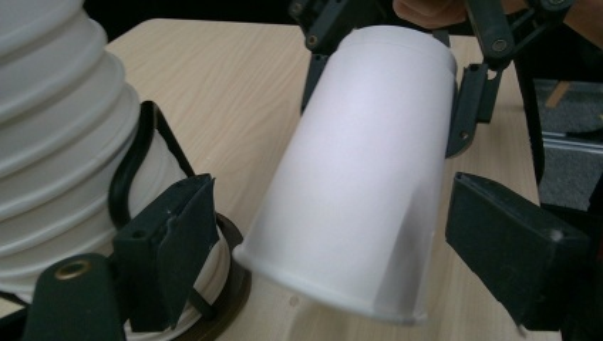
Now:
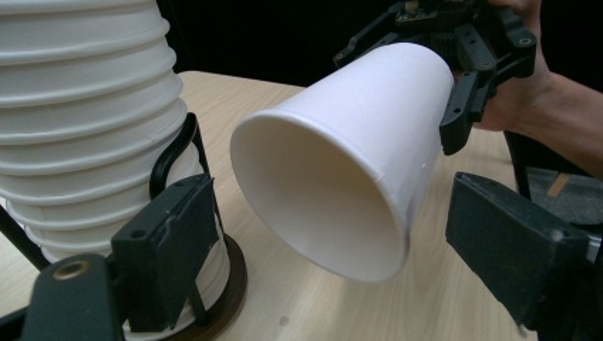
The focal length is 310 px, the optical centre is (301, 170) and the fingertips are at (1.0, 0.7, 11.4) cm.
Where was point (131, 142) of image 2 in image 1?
[71, 168]
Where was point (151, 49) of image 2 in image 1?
[70, 30]
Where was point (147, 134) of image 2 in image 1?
[89, 153]
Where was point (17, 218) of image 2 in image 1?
out of view
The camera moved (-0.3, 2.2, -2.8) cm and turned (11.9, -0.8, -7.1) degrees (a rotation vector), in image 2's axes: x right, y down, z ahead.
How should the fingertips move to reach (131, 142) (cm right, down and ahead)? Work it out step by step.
In image 1: (71, 168)
Lens distortion: small
Without the rotation = (71, 168) rotated by (-11.9, 0.8, 7.1) degrees = (73, 204)
Parallax in y = 204 - 142 = 62 px
Pixels from centre = 204 - 170 = 34 px
Depth = (focal length · move down - pixels from centre · move ahead) / parallax = (310 · 2.2 - 34 · (-2.8)) / 62 = (682 - (-95.2)) / 62 = 777.2 / 62 = 12.5 cm
Right of the camera = (x - centre x) · depth / focal length = (131 - 301) · 12.5 / 310 = -6.9 cm
Down from the camera = (y - centre y) · depth / focal length = (142 - 170) · 12.5 / 310 = -1.1 cm
From the fingertips = (right, down, depth) - fingertips = (-6.9, -1.1, 12.5) - (1.0, 0.7, 11.4) = (-7.9, -1.8, 1.1) cm
Is that point where the fingertips would close? no
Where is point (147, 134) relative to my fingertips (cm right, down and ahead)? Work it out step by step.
In image 1: (89, 153)
Lens distortion: small
Without the rotation = (89, 153) rotated by (-11.9, 0.8, 7.1) degrees = (95, 192)
Parallax in y = 192 - 134 = 58 px
Pixels from centre = 192 - 170 = 22 px
Depth = (focal length · move down - pixels from centre · move ahead) / parallax = (310 · 2.2 - 22 · (-2.8)) / 58 = (682 - (-61.6)) / 58 = 743.6 / 58 = 12.8 cm
Right of the camera = (x - centre x) · depth / focal length = (147 - 301) · 12.8 / 310 = -6.4 cm
Down from the camera = (y - centre y) · depth / focal length = (134 - 170) · 12.8 / 310 = -1.5 cm
From the fingertips = (right, down, depth) - fingertips = (-6.4, -1.5, 12.8) - (1.0, 0.7, 11.4) = (-7.4, -2.2, 1.4) cm
Is that point where the fingertips would close? no
